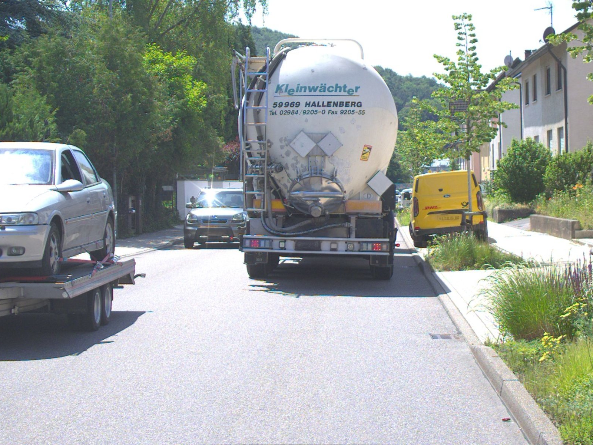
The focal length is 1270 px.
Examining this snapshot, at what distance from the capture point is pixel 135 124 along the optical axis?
1379 inches

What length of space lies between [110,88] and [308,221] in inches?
636

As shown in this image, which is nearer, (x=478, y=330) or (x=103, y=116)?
(x=478, y=330)

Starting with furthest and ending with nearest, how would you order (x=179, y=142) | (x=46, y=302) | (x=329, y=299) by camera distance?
1. (x=179, y=142)
2. (x=329, y=299)
3. (x=46, y=302)

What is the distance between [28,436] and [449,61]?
18.5 m

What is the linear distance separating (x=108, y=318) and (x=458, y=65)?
13115mm

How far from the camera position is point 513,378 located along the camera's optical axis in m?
9.79

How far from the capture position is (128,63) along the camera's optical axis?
35.6m

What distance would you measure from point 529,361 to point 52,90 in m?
26.1

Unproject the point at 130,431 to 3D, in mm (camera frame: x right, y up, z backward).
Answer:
(-1057, -1315, -8062)

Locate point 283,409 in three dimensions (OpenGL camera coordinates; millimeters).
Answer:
(-89, -1310, -8960)

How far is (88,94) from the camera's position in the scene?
1366 inches

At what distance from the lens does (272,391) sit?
9806 mm

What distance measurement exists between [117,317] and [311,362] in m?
3.46

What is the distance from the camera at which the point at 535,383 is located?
938 cm

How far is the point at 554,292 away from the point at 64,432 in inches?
212

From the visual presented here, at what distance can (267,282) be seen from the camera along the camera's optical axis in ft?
68.5

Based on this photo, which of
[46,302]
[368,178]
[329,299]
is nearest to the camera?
[46,302]

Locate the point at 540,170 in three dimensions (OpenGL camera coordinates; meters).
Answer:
(9.83, 2.07, -51.15)

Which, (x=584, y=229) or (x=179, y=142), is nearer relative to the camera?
(x=584, y=229)

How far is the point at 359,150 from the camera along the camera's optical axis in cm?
1915

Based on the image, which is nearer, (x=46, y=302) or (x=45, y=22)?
(x=46, y=302)

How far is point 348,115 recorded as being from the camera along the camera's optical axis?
19060 mm
